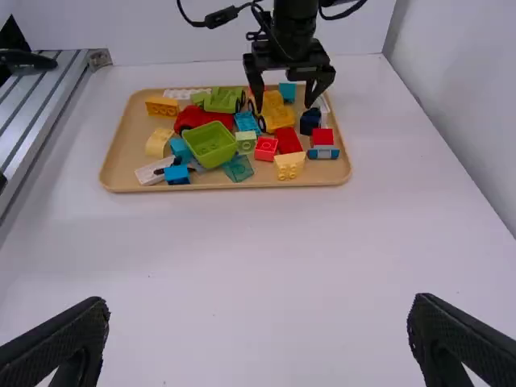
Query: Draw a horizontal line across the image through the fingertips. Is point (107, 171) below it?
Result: No.
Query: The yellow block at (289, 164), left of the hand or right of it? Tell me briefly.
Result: Right!
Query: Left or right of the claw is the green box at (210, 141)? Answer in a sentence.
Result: I'm going with left.
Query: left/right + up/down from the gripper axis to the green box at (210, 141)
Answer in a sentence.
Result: The in-plane displacement from the gripper axis to the green box at (210, 141) amounts to 7.8 cm left and 6.5 cm down.
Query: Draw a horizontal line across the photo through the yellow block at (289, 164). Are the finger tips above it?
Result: No.
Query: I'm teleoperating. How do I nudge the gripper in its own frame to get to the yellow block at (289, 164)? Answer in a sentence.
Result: It's 4.1 cm right, 8.4 cm down and 36.1 cm forward.
